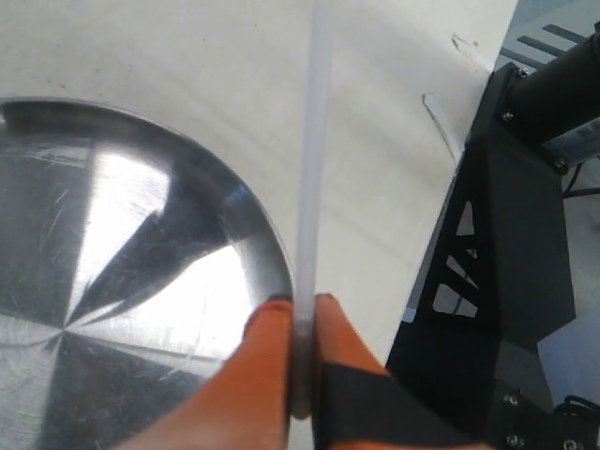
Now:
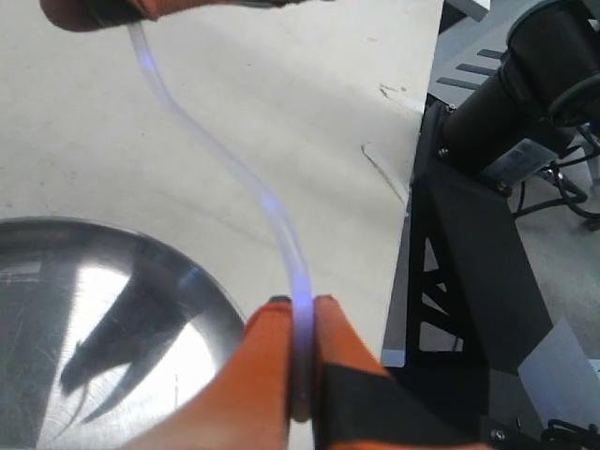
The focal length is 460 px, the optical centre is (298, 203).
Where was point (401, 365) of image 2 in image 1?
[410, 321]
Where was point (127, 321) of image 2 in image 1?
[167, 224]
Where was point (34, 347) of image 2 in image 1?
[73, 231]
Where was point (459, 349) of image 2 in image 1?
[472, 315]
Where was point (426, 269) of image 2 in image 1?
[459, 233]
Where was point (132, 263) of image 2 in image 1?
[181, 170]
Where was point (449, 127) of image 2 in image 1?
[519, 92]
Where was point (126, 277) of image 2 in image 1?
[172, 182]
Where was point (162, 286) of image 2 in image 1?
[204, 197]
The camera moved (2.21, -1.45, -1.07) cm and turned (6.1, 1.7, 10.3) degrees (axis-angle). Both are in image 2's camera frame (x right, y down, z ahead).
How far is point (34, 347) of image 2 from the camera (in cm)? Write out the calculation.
In image 1: (73, 231)
Lens distortion: small
Without the rotation = (73, 231) rotated by (-6.1, -1.7, -10.3) degrees = (65, 324)
Shift in x = 65 - 34 = 31 px
Pixels from centre = 65 - 298 = -233 px
Depth = (focal length × move right - pixels from centre × move ahead) / shift = (460 × 2.21 - (-233) × (-1.07)) / 31 = (1016.6 - 249.31) / 31 = 767.29 / 31 = 24.8 cm
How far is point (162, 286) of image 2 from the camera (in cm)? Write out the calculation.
In image 1: (204, 197)
Lens distortion: small
Without the rotation = (204, 197) rotated by (-6.1, -1.7, -10.3) degrees = (194, 264)
Shift in x = 194 - 162 = 32 px
Pixels from centre = 194 - 298 = -104 px
Depth = (focal length × move right - pixels from centre × move ahead) / shift = (460 × 2.21 - (-104) × (-1.07)) / 32 = (1016.6 - 111.28) / 32 = 905.32 / 32 = 28.3 cm
